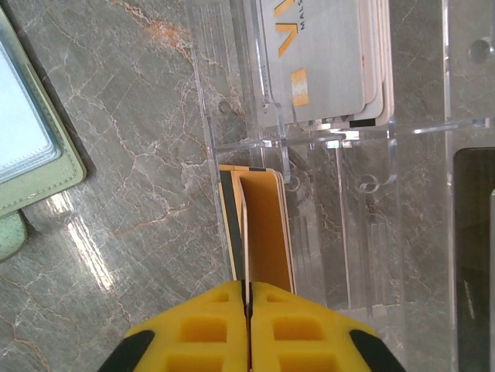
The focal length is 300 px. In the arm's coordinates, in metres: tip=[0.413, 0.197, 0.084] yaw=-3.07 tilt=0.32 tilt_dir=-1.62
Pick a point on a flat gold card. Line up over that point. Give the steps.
Flat gold card: at (266, 233)
Going straight down, the gripper lands at: (249, 269)
Offset right in the image ≈ 0.006 m
Offset up in the image ≈ 0.016 m
Image right, in the arm's axes = (cos(yaw), sin(yaw)) = (cos(-3.07), sin(-3.07)) = (-0.997, -0.072)
Image up, in the arm's axes = (-sin(yaw), cos(yaw)) = (0.072, -0.997)
Move = offset right × image right + offset up × image up = 0.006 × (-0.997, -0.072) + 0.016 × (0.072, -0.997) = (-0.005, -0.016) m
New position = tip + move = (0.413, 0.197) + (-0.005, -0.016) = (0.408, 0.181) m
Length of the move = √((-0.005)² + (-0.016)²) = 0.017 m
Lined up to begin with (within 0.02 m)? 0.017 < 0.02, so yes
